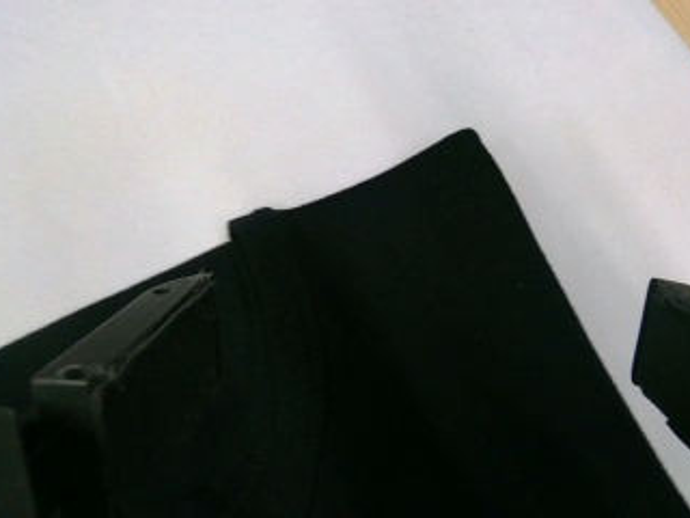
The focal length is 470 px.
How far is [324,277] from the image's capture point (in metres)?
0.17

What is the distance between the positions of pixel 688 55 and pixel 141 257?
252 mm

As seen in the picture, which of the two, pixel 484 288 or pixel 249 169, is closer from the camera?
pixel 484 288

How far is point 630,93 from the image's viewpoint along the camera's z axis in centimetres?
19.7

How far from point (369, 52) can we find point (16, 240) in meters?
0.15

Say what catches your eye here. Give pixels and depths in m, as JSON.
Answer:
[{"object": "black cloth", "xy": [430, 324], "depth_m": 0.162}]

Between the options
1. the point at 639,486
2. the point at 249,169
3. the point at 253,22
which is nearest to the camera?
the point at 639,486

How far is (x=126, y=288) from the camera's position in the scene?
169mm

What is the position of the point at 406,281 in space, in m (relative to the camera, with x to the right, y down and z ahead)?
(0.022, 0.008, 0.167)

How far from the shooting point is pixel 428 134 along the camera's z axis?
7.48 inches

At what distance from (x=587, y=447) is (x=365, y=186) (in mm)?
120

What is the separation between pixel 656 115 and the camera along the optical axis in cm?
19.3

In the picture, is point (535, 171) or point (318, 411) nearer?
point (318, 411)

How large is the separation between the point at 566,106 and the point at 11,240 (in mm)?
223

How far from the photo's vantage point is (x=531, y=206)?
18.0cm

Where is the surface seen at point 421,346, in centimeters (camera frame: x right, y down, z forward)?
(2.6, 3.0, 16.0)

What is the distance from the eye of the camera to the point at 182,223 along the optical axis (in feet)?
0.58

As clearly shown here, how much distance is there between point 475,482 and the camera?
0.15 m
